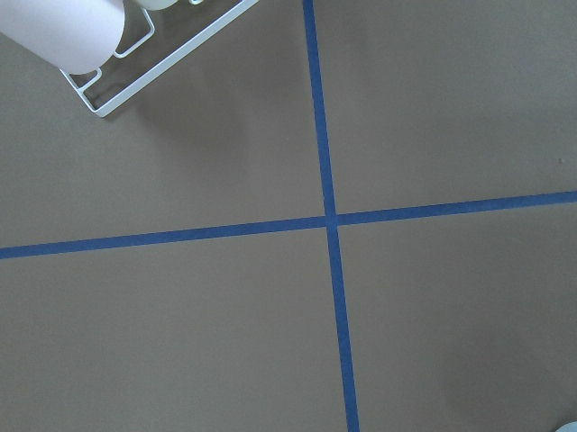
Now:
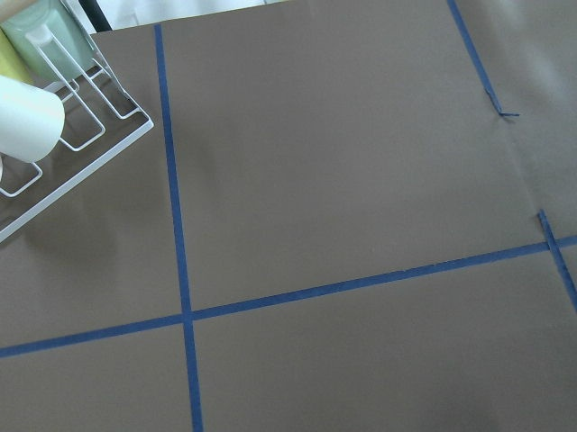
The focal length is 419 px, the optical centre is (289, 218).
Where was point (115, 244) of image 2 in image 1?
[245, 127]
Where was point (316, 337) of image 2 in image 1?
[484, 258]
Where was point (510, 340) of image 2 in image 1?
out of view
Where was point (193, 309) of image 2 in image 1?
[338, 212]
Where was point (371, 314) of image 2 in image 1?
[554, 237]
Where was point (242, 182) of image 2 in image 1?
[402, 59]
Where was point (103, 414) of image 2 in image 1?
[237, 317]
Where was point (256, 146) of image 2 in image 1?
[422, 12]
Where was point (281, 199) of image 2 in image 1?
[451, 85]
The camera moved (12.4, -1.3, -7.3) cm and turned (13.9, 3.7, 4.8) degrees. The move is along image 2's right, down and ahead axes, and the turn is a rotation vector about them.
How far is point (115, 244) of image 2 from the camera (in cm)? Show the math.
Same point in image 1: (245, 127)
Lens distortion: small
Corrected for the turn = (245, 127) rotated by (-13.9, -3.7, -4.8) degrees = (215, 235)
Disparity in x = 215 - 115 = 100 px
Pixels from centre = 215 - 289 = -74 px
Depth = (focal length * move right - pixels from centre * move ahead) / disparity = (419 * 12.4 - (-74) * (-7.3)) / 100 = (5195.6 - 540.2) / 100 = 4655.4 / 100 = 46.6 cm
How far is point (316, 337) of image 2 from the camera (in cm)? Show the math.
Same point in image 1: (484, 258)
Lens distortion: small
Corrected for the turn = (484, 258) rotated by (-13.9, -3.7, -4.8) degrees = (468, 346)
Disparity in x = 468 - 316 = 152 px
Pixels from centre = 468 - 289 = 179 px
Depth = (focal length * move right - pixels from centre * move ahead) / disparity = (419 * 12.4 - 179 * (-7.3)) / 152 = (5195.6 - (-1306.7)) / 152 = 6502.3 / 152 = 42.8 cm
